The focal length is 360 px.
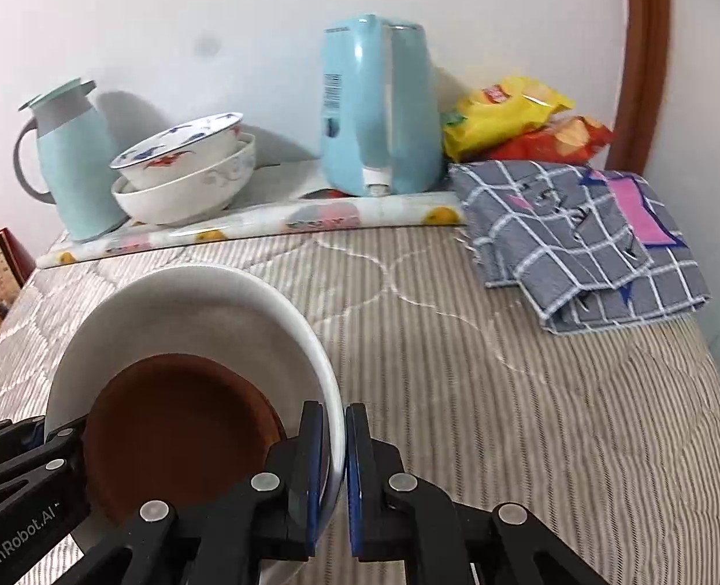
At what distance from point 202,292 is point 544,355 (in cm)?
24.7

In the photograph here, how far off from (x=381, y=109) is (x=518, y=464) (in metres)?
0.289

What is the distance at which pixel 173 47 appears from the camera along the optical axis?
0.365 metres

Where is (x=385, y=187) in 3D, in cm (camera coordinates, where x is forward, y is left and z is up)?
(36.8, -2.8, 11.2)

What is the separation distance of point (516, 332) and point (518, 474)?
0.118 meters

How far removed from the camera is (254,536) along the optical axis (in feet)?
0.189

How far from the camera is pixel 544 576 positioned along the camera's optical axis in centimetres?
4.7

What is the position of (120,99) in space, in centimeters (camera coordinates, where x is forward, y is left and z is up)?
(40.1, 36.1, 31.2)

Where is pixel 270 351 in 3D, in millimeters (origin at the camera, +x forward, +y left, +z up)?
(130, 34, -22)

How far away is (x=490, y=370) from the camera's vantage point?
0.250 metres

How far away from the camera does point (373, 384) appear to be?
248 mm

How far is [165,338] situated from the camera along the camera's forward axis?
13.6cm

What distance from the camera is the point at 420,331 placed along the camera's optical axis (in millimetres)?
278

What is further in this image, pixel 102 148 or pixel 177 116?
pixel 177 116

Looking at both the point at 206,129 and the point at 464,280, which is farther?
the point at 206,129

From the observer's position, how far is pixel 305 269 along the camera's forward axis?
1.103 feet

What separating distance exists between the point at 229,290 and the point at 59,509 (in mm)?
102

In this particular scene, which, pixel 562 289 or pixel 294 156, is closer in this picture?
pixel 562 289

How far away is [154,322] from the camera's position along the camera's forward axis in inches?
5.22

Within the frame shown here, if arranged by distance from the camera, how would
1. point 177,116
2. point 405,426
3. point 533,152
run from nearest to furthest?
point 405,426
point 533,152
point 177,116

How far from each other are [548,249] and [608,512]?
20.1cm

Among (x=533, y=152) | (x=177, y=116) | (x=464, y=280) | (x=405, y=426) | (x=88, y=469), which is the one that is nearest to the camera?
(x=88, y=469)

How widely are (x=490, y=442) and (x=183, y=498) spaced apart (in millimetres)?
189
